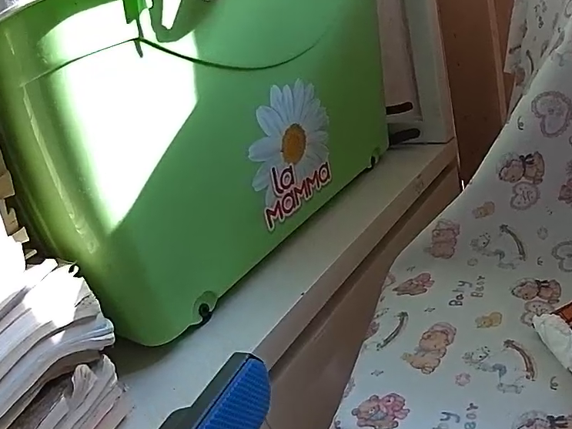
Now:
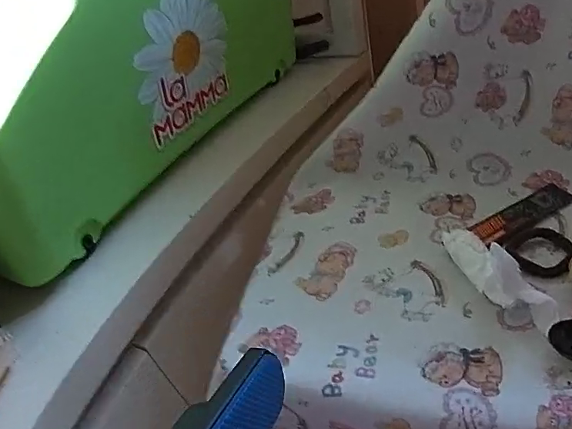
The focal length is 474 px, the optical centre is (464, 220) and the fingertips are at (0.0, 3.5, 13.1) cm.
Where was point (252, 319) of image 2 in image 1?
[364, 387]
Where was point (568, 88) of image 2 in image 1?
out of view
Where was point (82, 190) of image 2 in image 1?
[200, 265]
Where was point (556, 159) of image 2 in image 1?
out of view
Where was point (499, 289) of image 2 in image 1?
out of view
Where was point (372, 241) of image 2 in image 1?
[470, 322]
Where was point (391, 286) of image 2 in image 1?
[488, 362]
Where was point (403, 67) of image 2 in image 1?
[495, 166]
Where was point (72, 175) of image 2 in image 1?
[193, 252]
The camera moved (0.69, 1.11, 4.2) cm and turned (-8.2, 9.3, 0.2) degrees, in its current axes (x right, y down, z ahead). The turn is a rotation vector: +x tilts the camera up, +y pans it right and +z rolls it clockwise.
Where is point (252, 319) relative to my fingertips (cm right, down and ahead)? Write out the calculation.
Same point in image 1: (364, 387)
Lens distortion: too large to triangulate
Depth ~ 23.4 cm
Right of the camera ~ -11.5 cm
Down from the camera ~ 5.4 cm
Offset = (right, down, depth) - fingertips = (-11.5, 5.4, 23.4) - (0.0, 3.5, 13.1) = (-11.5, 1.9, 10.3) cm
Between the fingers? no
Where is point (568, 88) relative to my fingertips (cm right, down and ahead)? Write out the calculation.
Same point in image 1: out of view, so can't triangulate
Depth ~ 33.8 cm
Right of the camera ~ 7.7 cm
Down from the camera ~ -9.8 cm
Offset = (right, down, depth) - fingertips = (7.7, -9.8, 33.8) - (0.0, 3.5, 13.1) = (7.7, -13.3, 20.7) cm
Between the fingers? no
